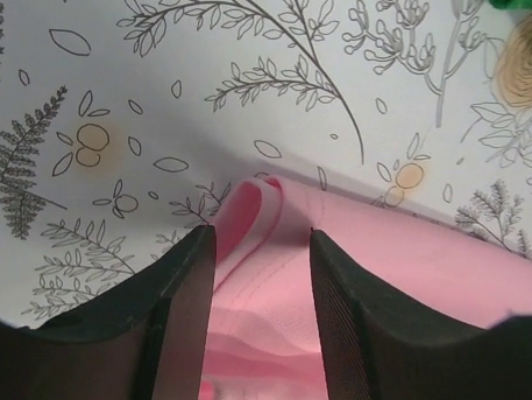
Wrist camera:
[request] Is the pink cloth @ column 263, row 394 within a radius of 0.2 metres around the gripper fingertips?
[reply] Yes.
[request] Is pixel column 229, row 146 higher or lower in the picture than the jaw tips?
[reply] Higher.
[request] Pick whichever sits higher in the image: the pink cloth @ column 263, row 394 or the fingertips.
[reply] The fingertips.
